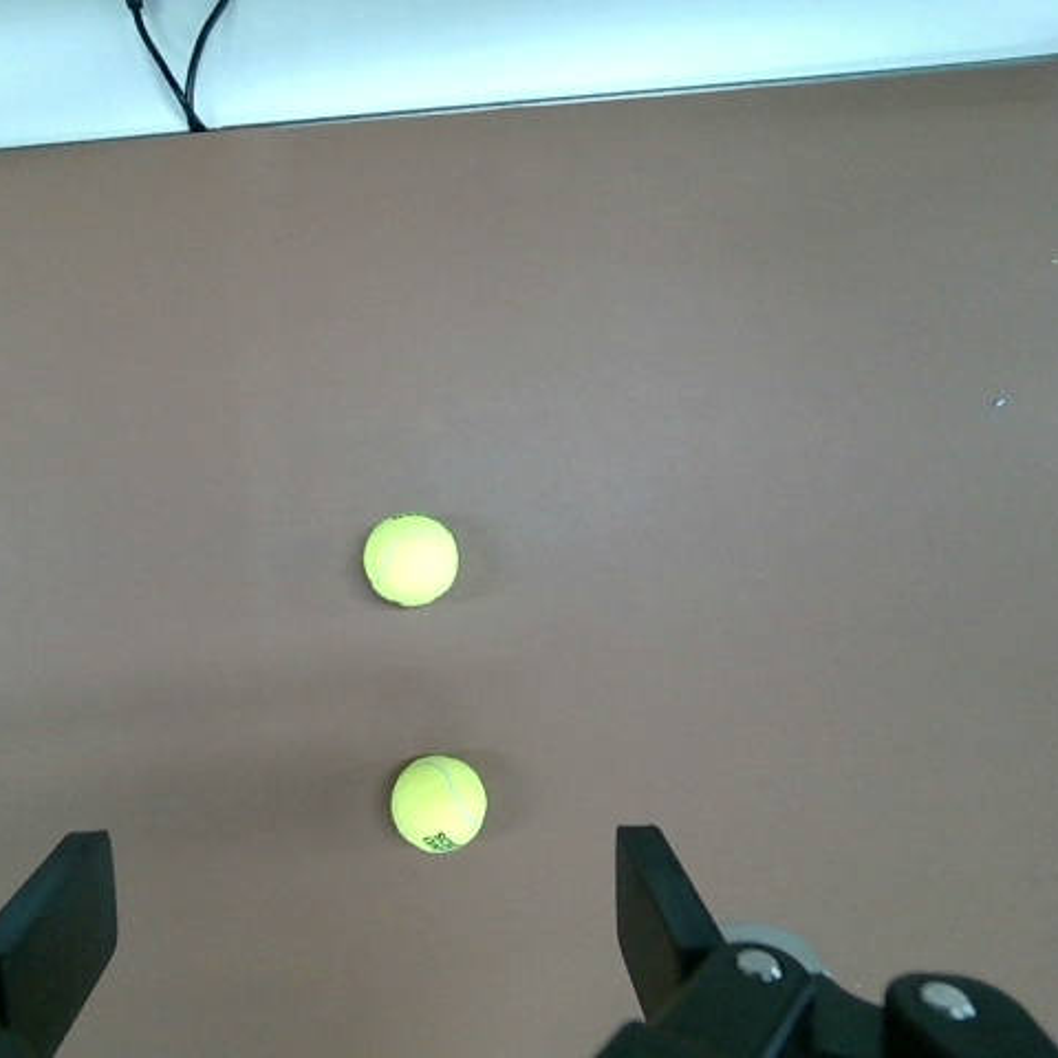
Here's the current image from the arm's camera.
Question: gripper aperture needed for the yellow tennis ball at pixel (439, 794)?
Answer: 6.7 centimetres, roughly.

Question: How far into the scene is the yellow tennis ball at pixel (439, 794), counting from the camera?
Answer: About 58.9 centimetres.

